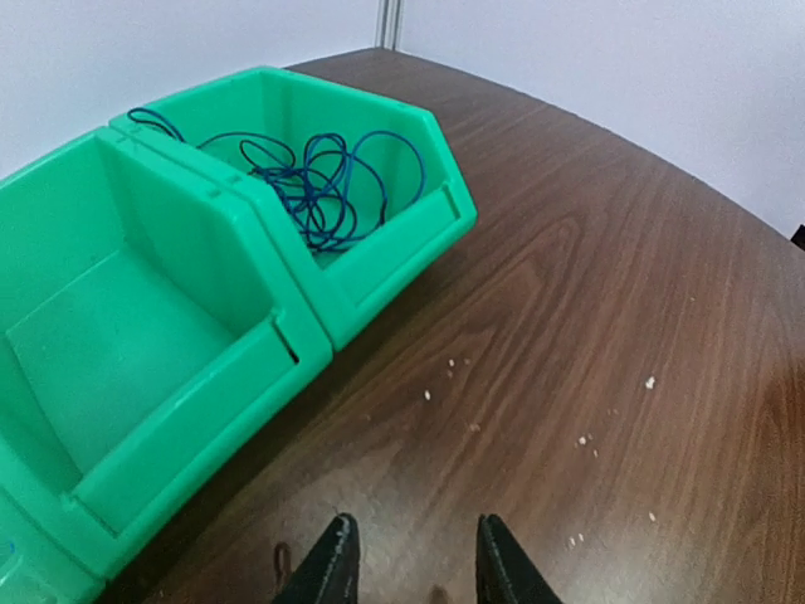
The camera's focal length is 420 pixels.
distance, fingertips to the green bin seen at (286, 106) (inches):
10.2
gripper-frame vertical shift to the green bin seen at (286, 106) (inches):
up: 4.3
